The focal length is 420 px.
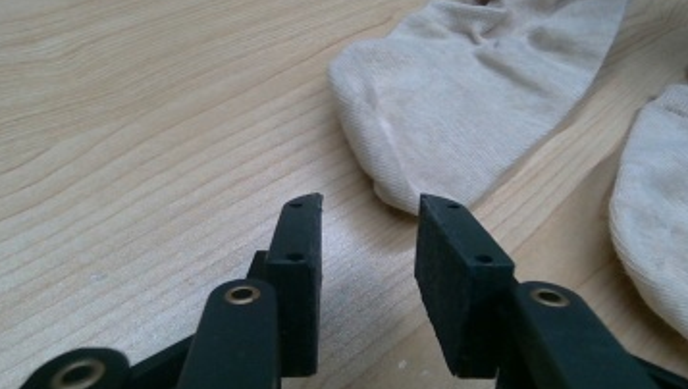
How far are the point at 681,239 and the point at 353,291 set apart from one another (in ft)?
0.346

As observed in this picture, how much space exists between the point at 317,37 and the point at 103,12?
0.098 m

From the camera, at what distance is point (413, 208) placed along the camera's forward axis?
0.129m

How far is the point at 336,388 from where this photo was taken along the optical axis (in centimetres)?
10.5

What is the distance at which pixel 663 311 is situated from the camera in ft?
0.391

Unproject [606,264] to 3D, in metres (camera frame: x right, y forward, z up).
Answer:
(0.083, 0.134, -0.022)

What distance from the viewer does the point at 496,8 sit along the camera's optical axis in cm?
19.7

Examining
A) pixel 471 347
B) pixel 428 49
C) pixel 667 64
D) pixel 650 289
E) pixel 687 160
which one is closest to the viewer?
pixel 471 347

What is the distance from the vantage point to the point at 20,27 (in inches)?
6.92

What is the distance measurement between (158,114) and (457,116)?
11.2cm

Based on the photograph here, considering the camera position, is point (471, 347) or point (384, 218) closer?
point (471, 347)

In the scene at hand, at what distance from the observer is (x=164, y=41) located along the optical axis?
0.180 meters

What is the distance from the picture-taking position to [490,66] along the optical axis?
7.16 inches

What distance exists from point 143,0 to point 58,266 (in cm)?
13.8

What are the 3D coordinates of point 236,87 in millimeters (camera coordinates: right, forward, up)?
(-43, 167, 43)

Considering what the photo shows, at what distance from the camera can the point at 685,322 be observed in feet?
0.384

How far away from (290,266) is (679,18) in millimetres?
267

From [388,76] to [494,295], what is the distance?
0.111m

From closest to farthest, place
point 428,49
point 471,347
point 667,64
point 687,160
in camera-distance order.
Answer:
point 471,347, point 687,160, point 428,49, point 667,64

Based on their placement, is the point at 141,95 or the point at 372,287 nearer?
the point at 372,287

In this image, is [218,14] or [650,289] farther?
[218,14]

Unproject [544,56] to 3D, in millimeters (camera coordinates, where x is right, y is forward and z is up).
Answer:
(87, 185, 60)

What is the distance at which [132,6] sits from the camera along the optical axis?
0.192 meters
